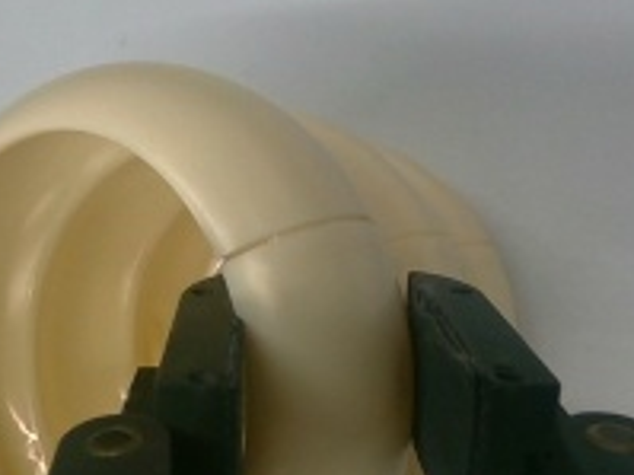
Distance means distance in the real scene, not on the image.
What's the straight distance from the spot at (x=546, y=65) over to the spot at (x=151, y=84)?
about 11.6 cm
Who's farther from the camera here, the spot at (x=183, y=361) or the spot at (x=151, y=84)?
the spot at (x=151, y=84)
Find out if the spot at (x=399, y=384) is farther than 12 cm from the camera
no
